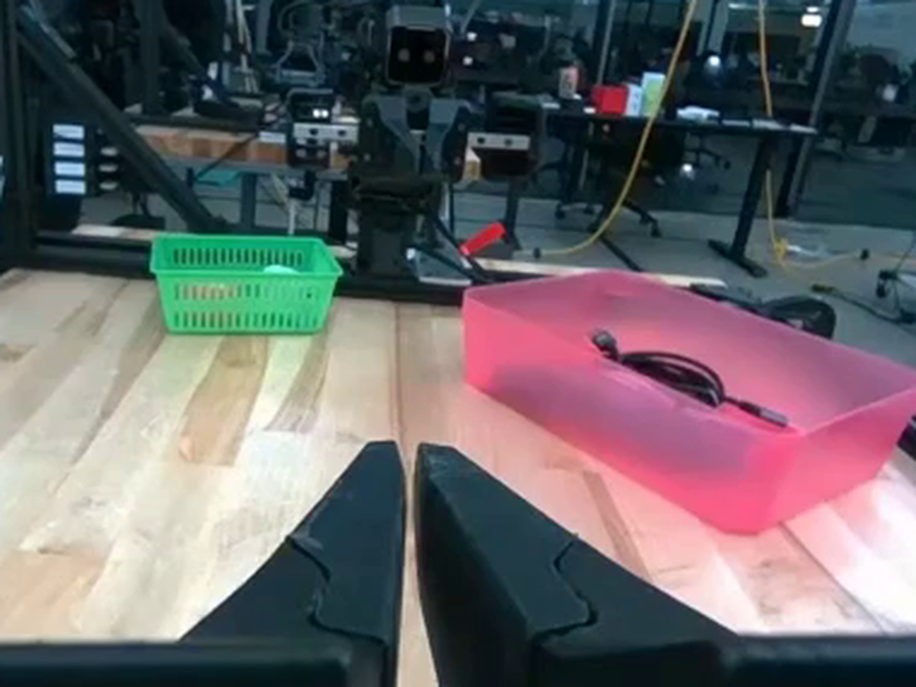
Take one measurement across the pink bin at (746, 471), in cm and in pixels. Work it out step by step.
Actual size ~ 27.0 cm
Opposite edges: (464, 326), (878, 470)
Size in pixels = sqrt((878 - 464)**2 + (470 - 326)**2) = 438 px
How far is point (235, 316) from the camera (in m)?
0.638
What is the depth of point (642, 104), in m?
3.853
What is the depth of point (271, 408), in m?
0.525
